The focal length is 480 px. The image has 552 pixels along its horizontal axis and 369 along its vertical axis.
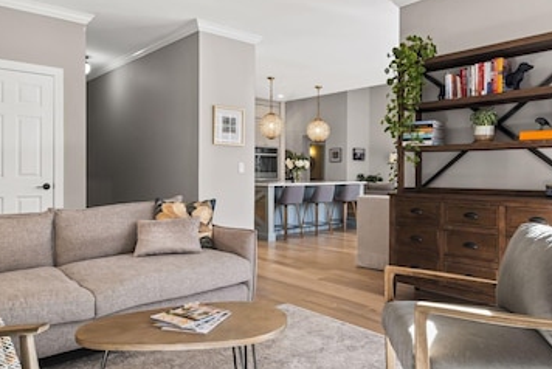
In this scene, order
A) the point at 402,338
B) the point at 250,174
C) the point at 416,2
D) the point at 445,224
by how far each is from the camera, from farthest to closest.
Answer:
the point at 250,174 → the point at 416,2 → the point at 445,224 → the point at 402,338

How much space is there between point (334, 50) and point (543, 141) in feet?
12.1

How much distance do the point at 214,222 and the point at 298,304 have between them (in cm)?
197

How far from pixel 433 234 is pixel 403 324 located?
1870 mm

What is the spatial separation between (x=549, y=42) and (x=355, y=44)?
3034 mm

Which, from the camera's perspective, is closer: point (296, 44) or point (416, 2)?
point (416, 2)

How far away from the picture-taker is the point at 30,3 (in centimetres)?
460

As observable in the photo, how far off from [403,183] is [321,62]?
3.41 metres

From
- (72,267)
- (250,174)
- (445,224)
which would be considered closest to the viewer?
(72,267)

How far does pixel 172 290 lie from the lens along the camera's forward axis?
2869 mm

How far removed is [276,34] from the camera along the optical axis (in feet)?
18.7

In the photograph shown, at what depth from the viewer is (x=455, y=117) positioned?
3990mm

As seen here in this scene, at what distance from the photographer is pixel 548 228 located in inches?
76.5

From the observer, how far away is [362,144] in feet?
32.4

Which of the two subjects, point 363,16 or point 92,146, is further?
point 92,146

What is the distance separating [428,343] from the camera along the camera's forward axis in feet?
5.36

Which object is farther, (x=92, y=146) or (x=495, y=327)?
(x=92, y=146)

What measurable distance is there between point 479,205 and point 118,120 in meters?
5.22

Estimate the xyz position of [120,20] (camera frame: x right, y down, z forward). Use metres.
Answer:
(-1.69, -1.78, 5.23)

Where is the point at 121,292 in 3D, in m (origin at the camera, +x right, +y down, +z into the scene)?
(-0.84, 0.59, 2.63)

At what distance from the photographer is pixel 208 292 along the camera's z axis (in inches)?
121

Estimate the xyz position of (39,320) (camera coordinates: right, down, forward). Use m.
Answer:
(-1.15, 0.66, 2.34)

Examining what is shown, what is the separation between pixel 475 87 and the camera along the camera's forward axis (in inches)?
142
